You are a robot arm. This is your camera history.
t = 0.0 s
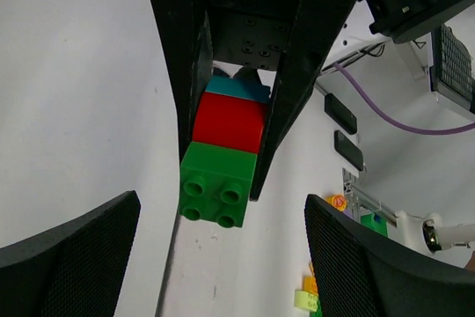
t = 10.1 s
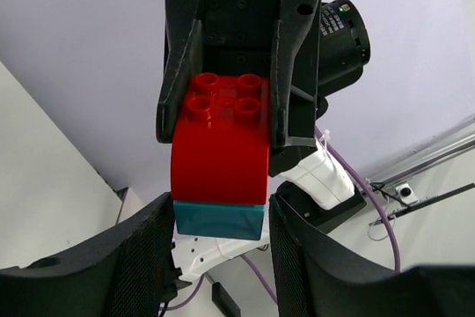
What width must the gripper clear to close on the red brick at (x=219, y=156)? approx. 3.1 centimetres
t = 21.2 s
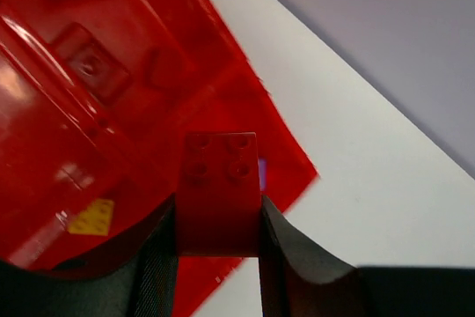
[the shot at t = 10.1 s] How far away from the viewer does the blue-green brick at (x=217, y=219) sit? approx. 12.1 centimetres
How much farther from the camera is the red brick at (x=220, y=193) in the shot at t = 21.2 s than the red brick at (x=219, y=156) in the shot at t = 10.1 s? 2.0 centimetres
